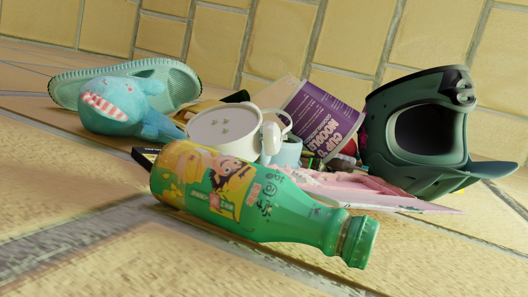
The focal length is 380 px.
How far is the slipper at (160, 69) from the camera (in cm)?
69.9
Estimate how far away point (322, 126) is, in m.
0.623
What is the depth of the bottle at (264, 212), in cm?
34.8
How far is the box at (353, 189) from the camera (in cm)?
51.7
